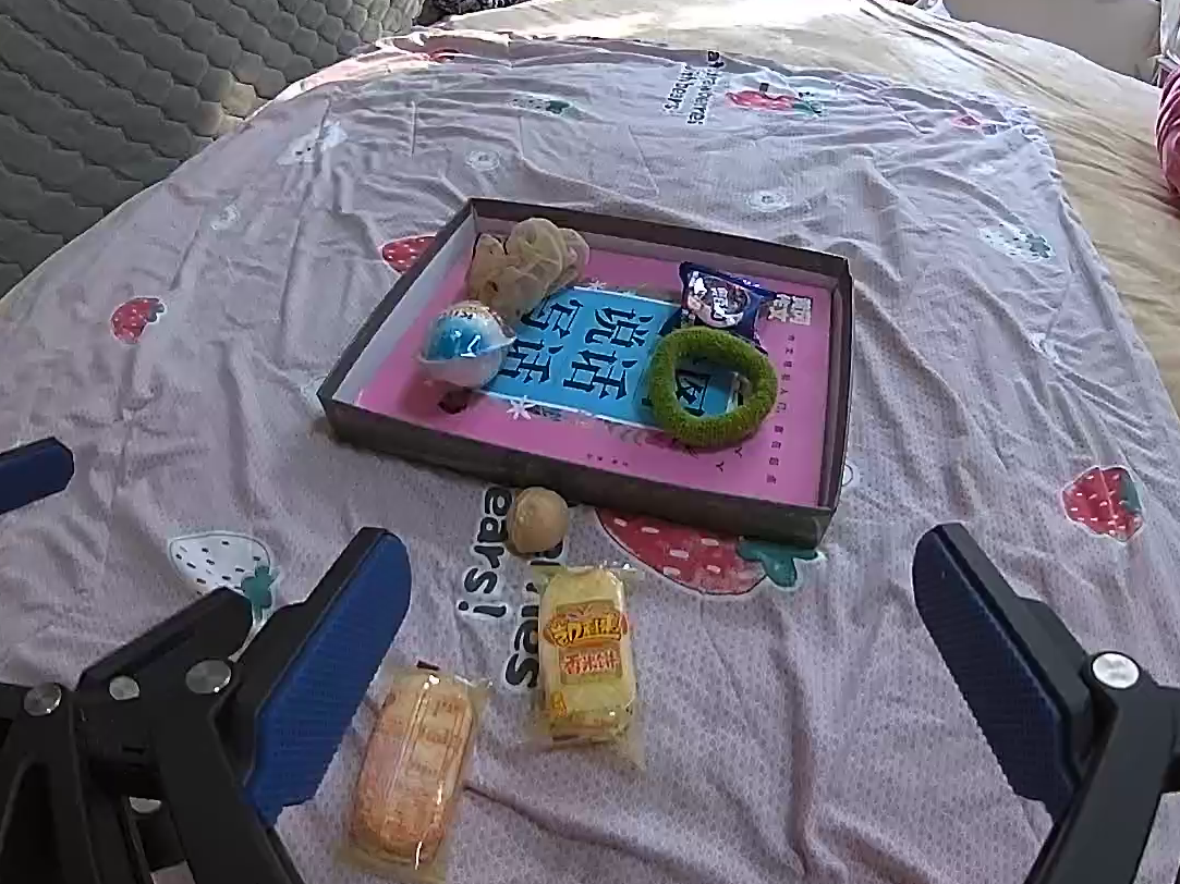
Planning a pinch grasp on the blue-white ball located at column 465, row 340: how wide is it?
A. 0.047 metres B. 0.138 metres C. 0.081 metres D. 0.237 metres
A. 0.047 metres
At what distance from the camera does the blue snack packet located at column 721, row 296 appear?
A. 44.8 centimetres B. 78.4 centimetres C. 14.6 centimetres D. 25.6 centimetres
A. 44.8 centimetres
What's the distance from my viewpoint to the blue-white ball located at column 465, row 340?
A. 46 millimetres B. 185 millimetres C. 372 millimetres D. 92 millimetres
C. 372 millimetres
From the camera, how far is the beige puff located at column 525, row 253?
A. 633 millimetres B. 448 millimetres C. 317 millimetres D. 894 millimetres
B. 448 millimetres
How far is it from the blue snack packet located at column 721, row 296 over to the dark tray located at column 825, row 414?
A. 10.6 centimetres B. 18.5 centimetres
A. 10.6 centimetres
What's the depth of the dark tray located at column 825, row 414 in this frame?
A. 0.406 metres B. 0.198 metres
A. 0.406 metres
